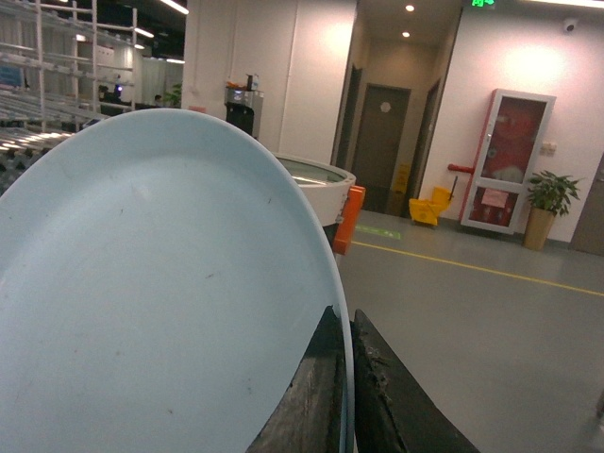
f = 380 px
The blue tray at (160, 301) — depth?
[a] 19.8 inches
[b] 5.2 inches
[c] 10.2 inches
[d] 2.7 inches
[b] 5.2 inches
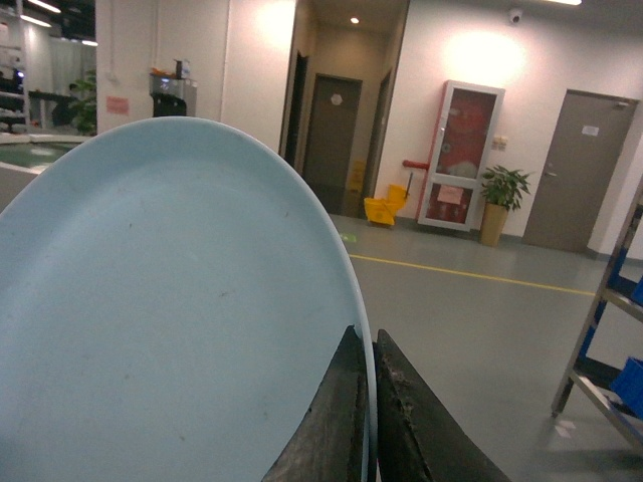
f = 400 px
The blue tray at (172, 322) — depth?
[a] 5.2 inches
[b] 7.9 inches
[a] 5.2 inches
